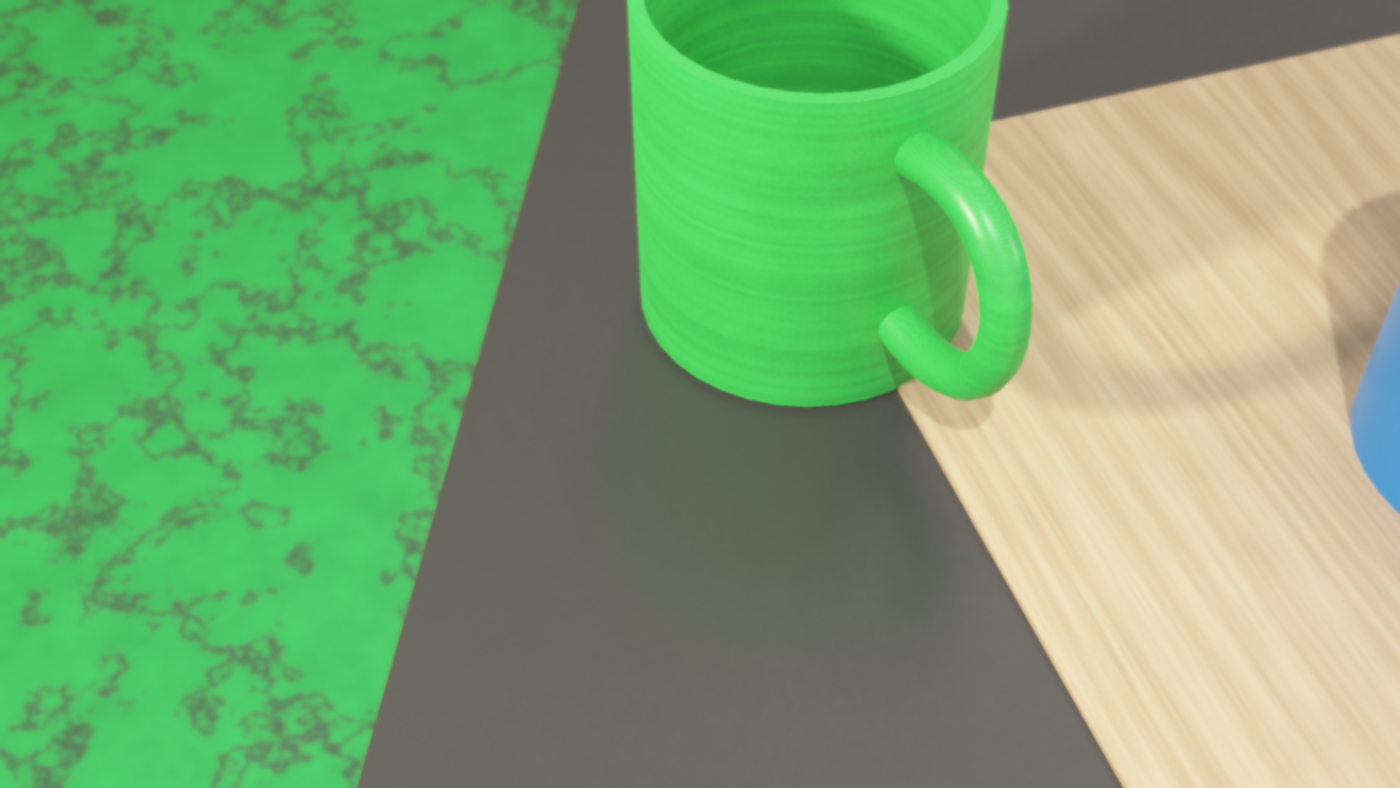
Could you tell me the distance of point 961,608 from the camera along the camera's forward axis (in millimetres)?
331

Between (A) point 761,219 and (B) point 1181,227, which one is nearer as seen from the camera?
(A) point 761,219

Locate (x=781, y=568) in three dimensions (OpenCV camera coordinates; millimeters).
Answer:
(16, 35, 338)

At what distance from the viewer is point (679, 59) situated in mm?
318

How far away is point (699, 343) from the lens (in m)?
0.365

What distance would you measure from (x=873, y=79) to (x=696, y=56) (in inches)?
1.66

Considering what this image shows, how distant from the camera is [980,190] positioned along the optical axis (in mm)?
307

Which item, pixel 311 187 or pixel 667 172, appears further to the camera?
pixel 311 187

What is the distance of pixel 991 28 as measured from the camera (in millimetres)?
325

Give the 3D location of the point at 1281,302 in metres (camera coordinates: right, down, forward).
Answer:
(0.133, -0.021, 0.388)

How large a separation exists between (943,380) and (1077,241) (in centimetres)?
8.5

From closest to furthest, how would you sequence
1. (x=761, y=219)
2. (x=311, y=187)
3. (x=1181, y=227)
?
(x=761, y=219) → (x=1181, y=227) → (x=311, y=187)

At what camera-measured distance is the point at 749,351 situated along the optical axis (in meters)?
0.358

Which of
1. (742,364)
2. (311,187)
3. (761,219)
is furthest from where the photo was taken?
(311,187)

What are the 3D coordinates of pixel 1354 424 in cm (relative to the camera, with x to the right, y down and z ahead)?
(13.8, 0.6, 35.8)

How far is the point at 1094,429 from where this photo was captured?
0.361 meters

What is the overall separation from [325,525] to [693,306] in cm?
124.3

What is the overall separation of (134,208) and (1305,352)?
1674 millimetres

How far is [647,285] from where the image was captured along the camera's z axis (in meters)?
0.375

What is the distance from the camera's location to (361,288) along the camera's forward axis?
1.766m

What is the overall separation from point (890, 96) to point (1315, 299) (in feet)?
0.447

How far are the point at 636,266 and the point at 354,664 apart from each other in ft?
3.632

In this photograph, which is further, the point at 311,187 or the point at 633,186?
the point at 311,187
